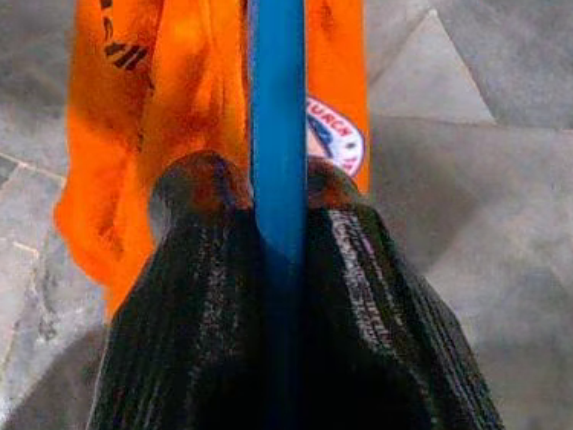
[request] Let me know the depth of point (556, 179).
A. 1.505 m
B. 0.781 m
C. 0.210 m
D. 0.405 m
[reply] B
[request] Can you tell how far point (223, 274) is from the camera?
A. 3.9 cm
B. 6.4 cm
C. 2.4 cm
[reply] B
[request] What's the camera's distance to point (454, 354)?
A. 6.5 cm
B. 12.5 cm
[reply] A
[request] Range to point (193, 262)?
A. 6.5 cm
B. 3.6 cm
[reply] A
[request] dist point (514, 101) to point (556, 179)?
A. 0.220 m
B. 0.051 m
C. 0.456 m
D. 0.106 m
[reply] D
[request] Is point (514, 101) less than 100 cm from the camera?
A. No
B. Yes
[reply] B
